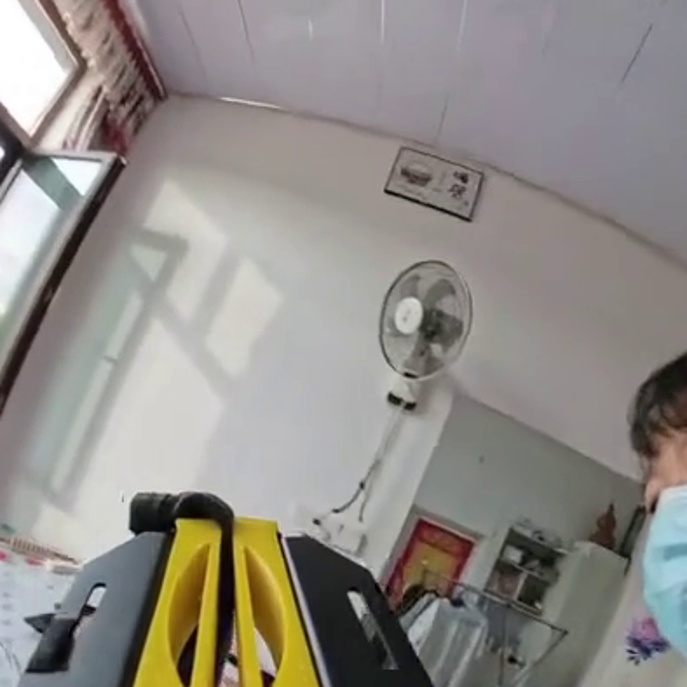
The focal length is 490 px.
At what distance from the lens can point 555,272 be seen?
2.705 meters

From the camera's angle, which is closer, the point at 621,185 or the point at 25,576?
the point at 25,576

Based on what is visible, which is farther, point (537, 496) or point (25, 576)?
point (537, 496)

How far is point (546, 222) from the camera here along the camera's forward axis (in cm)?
280.5

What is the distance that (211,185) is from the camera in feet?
9.435

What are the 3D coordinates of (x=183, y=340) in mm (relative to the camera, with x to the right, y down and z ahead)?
(-852, -41, 2611)

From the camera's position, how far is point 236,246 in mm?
2759

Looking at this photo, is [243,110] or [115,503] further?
[243,110]

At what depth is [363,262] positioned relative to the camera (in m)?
2.720

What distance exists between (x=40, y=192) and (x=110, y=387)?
1.269 meters

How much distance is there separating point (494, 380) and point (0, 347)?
8.633ft

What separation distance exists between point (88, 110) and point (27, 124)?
36.2cm

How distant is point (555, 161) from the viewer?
8.594 feet

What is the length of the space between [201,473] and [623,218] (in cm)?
280.2

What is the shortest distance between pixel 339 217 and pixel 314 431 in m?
1.202

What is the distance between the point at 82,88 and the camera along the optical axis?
260.7 cm

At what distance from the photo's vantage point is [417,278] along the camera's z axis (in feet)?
8.123

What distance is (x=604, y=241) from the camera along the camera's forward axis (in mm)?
2788

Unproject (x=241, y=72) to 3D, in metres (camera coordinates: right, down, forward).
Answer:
(-0.515, -1.660, 2.807)

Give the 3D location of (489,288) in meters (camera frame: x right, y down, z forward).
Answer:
(0.772, -0.318, 2.667)

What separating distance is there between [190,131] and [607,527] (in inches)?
130.51
